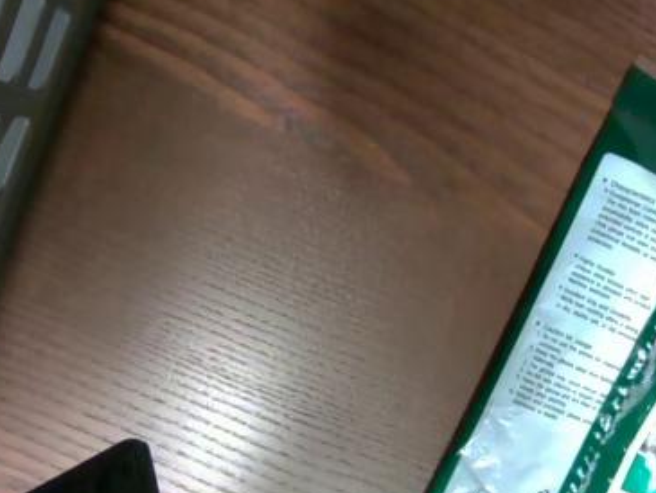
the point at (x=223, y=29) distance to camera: 24.5 cm.
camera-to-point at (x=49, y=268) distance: 25.6 cm.
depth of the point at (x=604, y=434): 24.2 cm.
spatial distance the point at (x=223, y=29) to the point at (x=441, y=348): 16.0 cm.
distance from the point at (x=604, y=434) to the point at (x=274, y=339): 15.2 cm.
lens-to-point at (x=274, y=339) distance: 25.6 cm.
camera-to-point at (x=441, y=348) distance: 25.4 cm.
